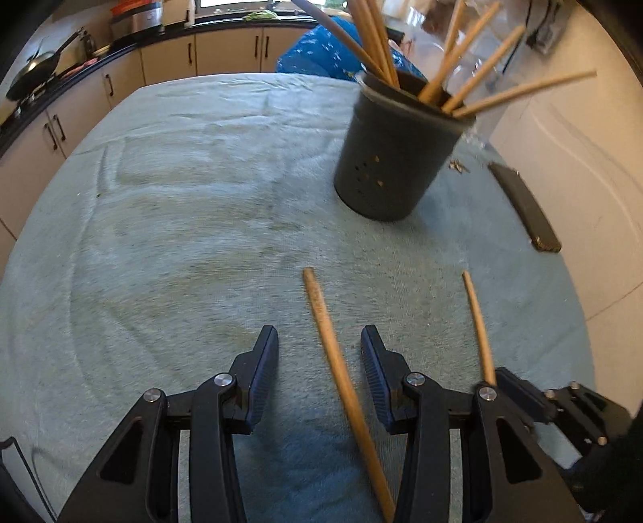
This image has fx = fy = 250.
(1) Say how much deeper the spot at column 383, row 188 sits than the spot at column 200, row 410.
Solution: 10.2 centimeters
(2) Of the spot at column 162, row 268 and the spot at column 376, row 422, which sits deeper in the scene?
Solution: the spot at column 162, row 268
(3) What is the true 3D distance from the spot at column 376, row 422 to the spot at column 312, row 178?
Solution: 18.5 centimeters
(4) The spot at column 274, row 142 is less than 10 centimeters from camera, true? (yes/no)
Solution: no
(5) How far do you reckon the spot at column 274, row 142 is from the spot at column 302, row 377?
Solution: 20.9 centimeters
(6) How far from the spot at column 162, row 268 is the spot at column 383, row 188?
Solution: 15.7 centimeters
(7) how much further back is the spot at column 312, row 178 compared to the spot at column 302, row 377
Solution: 7.7 centimeters
